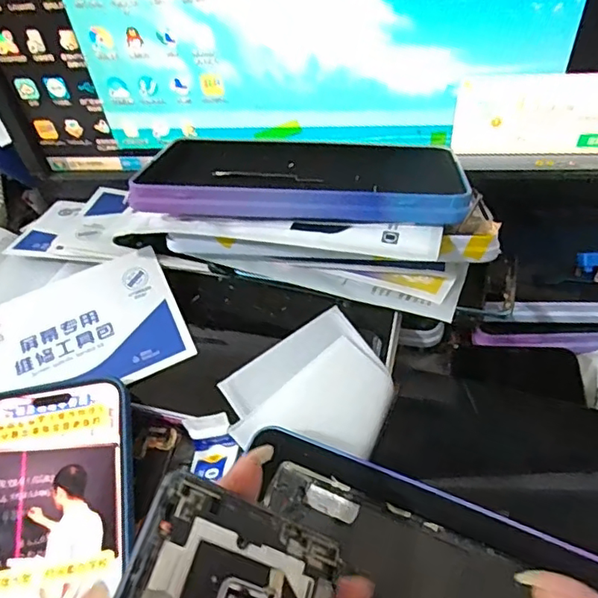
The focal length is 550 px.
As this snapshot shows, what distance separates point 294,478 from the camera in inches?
9.94

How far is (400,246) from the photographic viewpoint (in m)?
0.28

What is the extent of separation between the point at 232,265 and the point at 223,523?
0.17m

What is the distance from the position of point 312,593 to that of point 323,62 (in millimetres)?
285

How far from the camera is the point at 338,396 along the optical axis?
0.29 m

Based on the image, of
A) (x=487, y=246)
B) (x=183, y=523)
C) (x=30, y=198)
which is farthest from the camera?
(x=30, y=198)

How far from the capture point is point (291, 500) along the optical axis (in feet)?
0.81

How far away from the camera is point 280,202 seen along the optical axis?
0.987ft

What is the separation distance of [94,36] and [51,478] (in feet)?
0.85

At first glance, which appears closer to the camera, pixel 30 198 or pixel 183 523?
pixel 183 523

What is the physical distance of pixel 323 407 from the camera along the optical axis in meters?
0.29

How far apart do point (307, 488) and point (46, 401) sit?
0.15 metres

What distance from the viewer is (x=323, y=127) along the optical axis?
14.39 inches

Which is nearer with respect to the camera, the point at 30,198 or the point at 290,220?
the point at 290,220

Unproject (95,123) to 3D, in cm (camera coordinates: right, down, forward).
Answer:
(-14.3, -12.3, 38.2)

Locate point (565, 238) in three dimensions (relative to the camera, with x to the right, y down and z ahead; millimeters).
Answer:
(188, -43, 385)

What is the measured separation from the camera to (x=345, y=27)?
315mm

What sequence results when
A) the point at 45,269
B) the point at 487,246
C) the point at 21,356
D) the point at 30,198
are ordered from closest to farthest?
the point at 487,246 → the point at 21,356 → the point at 45,269 → the point at 30,198

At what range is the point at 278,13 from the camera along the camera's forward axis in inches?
12.33

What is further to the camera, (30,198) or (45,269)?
(30,198)

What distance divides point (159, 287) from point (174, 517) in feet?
0.64

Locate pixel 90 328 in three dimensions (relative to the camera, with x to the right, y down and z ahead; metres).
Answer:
(-0.126, 0.018, 0.329)

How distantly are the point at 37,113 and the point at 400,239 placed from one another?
0.27 metres
